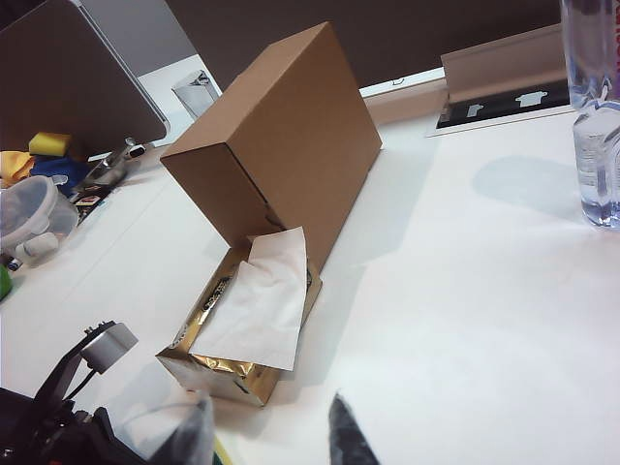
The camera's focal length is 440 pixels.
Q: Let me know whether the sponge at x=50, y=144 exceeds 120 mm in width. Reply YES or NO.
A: NO
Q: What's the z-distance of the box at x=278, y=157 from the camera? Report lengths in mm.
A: Approx. 409 mm
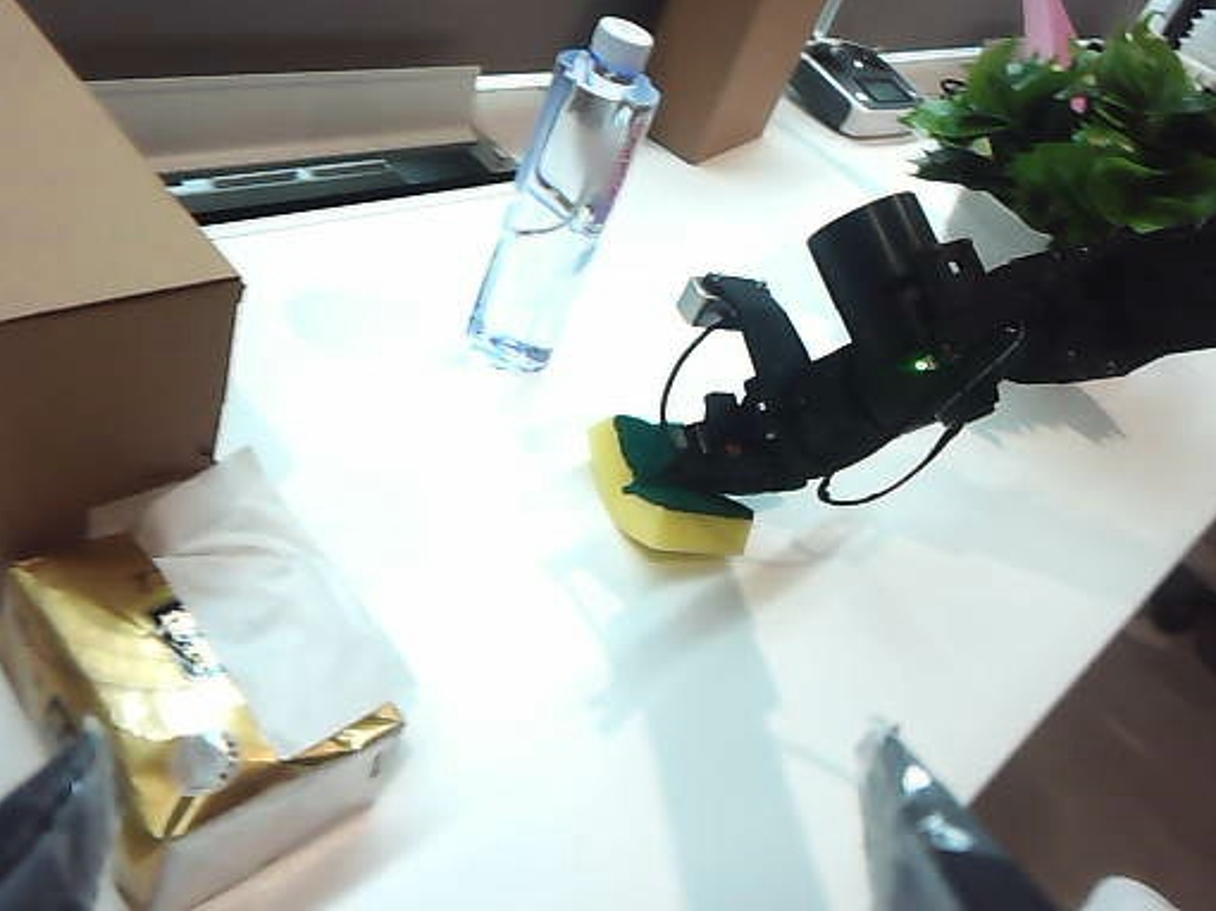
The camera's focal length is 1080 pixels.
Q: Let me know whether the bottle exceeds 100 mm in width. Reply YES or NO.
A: NO
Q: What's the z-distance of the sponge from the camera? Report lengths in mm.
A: Approx. 608 mm
